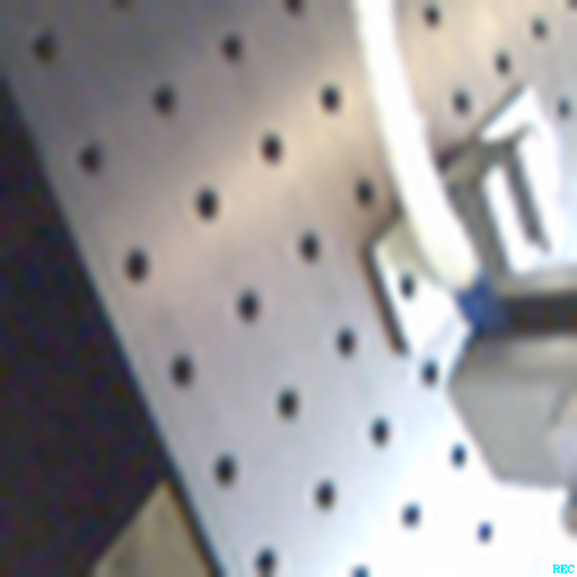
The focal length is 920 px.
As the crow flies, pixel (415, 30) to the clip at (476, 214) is 5.1 cm.
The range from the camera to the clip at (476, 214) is 27.6 cm.
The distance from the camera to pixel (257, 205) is 25.7 cm.
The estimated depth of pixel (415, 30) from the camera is 29.2 cm.
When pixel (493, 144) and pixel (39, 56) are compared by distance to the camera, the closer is pixel (39, 56).
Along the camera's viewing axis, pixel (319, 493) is 27.5 cm out.
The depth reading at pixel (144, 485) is 41.9 cm.
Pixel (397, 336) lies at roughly 28.3 cm from the camera.
